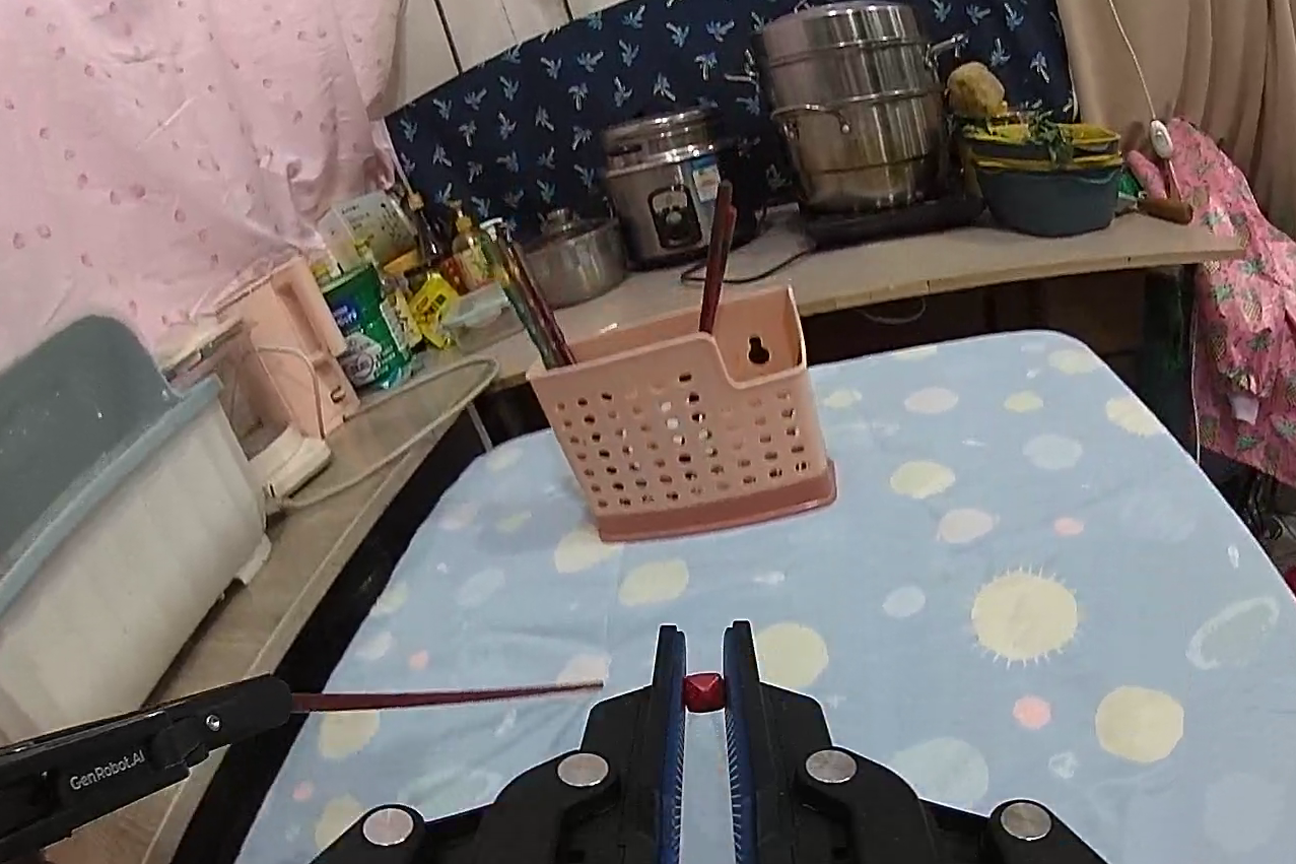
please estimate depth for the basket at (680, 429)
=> Maybe 16.5 in.
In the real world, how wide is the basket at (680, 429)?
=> Maybe 7.1 in.
